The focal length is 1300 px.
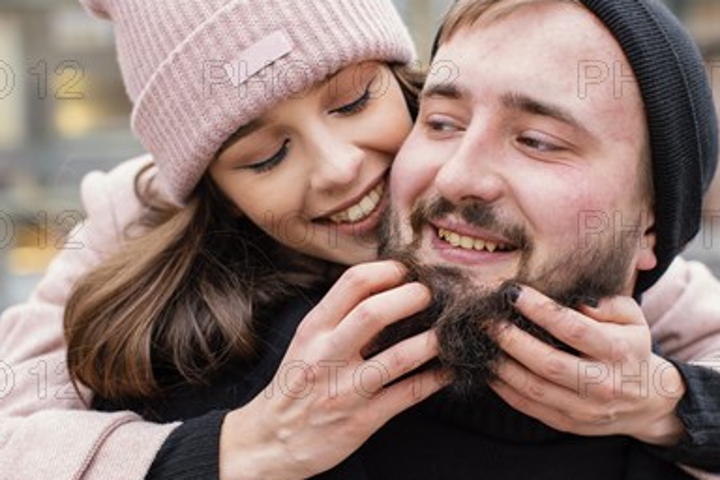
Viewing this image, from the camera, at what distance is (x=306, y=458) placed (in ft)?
5.70

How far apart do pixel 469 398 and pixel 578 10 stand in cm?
57

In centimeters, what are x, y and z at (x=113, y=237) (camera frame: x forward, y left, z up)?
(246, 46, 1)

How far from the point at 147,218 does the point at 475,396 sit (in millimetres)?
849

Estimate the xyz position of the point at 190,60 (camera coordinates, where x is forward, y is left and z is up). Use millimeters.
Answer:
(2163, 280, 295)

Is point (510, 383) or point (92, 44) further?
point (92, 44)

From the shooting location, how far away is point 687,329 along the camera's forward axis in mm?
2303

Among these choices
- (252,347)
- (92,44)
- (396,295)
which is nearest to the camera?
(396,295)

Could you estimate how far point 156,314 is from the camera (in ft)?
6.58

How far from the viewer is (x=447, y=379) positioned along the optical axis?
5.64ft

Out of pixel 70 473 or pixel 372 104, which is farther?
pixel 372 104

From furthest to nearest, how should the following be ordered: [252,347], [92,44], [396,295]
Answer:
[92,44], [252,347], [396,295]

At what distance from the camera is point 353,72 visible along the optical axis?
222 cm

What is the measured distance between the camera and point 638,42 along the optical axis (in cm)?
181

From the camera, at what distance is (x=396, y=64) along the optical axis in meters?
2.34

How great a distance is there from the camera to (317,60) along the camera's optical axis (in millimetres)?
2114

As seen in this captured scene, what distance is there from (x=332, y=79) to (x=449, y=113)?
1.10ft

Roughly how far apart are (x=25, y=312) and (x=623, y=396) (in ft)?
3.80

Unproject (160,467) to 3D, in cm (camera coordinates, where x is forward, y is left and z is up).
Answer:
(178, 27, -31)

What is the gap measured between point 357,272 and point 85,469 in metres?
0.46

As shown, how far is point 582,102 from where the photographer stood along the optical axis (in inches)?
71.6

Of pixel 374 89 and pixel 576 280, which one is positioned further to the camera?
pixel 374 89

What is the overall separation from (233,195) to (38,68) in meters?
6.29
